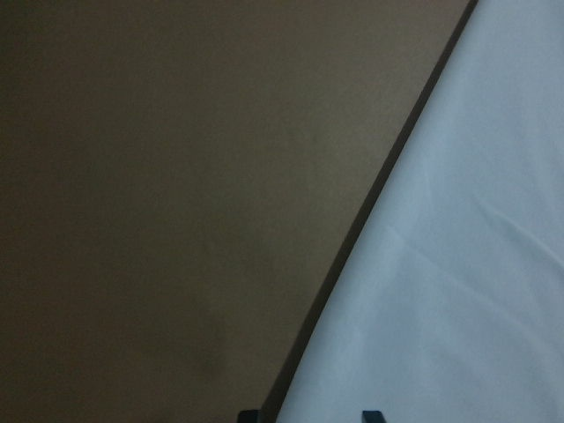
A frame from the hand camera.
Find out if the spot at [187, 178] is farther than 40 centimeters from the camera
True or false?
false
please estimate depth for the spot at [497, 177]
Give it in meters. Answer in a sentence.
Looking through the camera, the spot at [497, 177] is about 0.289 meters away.
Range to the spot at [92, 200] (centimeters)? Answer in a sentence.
Looking through the camera, the spot at [92, 200] is about 17.5 centimeters away.
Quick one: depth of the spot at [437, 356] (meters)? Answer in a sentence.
The depth of the spot at [437, 356] is 0.251 meters.
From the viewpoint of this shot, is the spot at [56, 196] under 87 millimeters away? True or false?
false
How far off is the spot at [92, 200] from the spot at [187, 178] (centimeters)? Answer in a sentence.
Taking depth into account, the spot at [187, 178] and the spot at [92, 200] are 4.2 centimeters apart.
